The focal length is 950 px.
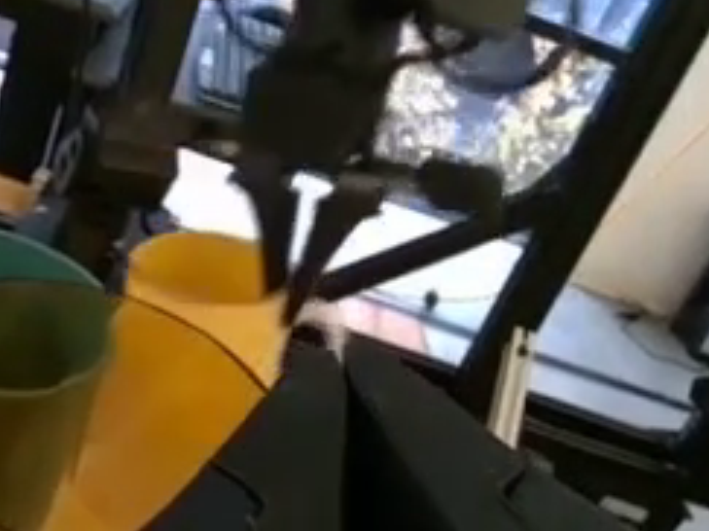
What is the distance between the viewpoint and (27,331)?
23.5 centimetres

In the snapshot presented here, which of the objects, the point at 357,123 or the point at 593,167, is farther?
the point at 593,167

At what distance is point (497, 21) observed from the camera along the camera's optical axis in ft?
1.334

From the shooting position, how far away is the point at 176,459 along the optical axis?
0.775 ft

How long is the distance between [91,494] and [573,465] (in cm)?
70.7

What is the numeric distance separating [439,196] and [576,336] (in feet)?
10.072

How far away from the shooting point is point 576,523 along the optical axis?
68 millimetres

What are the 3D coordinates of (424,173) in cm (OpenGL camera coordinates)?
(3.2, 4.5, -46.1)

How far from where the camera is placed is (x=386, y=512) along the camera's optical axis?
86 mm

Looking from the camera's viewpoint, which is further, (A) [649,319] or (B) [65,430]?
(A) [649,319]

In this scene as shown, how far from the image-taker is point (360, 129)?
0.454 meters

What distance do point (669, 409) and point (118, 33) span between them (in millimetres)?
2619

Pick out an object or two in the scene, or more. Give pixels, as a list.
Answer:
- mug (196, 304)

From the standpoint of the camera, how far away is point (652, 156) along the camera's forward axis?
129.29 inches

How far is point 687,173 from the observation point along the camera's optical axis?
10.877 ft

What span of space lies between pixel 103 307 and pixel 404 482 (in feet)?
0.589

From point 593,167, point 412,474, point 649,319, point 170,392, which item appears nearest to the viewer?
point 412,474

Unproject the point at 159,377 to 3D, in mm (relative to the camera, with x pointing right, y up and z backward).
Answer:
(-51, -29, -242)
